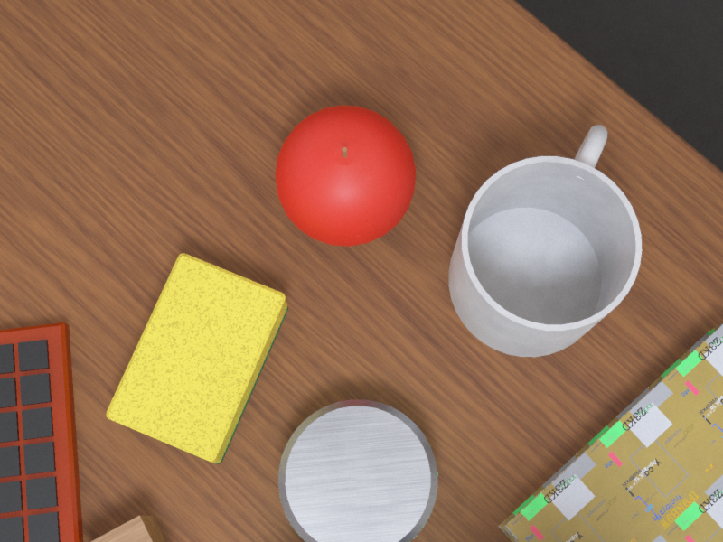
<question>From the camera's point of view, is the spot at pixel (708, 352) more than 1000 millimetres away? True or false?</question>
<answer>False.</answer>
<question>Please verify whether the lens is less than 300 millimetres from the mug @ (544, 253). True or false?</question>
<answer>False.</answer>
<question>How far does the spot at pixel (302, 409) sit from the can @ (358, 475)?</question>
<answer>Best guess: 61 millimetres.</answer>
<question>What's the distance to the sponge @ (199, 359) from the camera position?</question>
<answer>It's roughly 613 millimetres from the lens.</answer>
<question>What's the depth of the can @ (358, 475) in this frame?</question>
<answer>Roughly 597 millimetres from the viewpoint.</answer>
